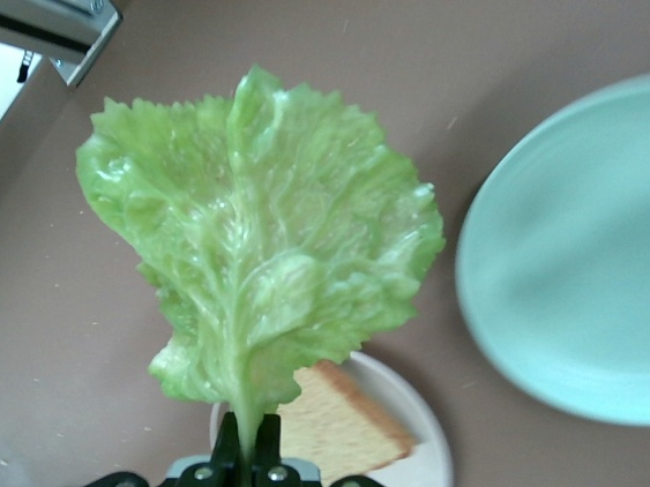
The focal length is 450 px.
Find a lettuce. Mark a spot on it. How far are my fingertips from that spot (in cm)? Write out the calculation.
Where the fingertips would meet: at (253, 441), depth ≈ 16.4 cm
Lettuce: at (258, 242), depth ≈ 13.0 cm
Ahead = object depth - fingertip depth = 13.0 - 16.4 = -3.4 cm
Right of the fingertips ≈ 0.4 cm
Down from the fingertips ≈ -7.0 cm
Distance = √(ahead² + right² + down²) = √((-3.4)² + 0.4² + (-7.0)²) = 7.8 cm
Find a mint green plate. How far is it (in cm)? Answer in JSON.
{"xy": [569, 267], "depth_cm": 28.5}
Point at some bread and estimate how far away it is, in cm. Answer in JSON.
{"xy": [348, 422], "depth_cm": 33.5}
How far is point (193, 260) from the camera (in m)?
0.128
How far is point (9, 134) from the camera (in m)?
0.447
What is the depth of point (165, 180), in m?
0.123
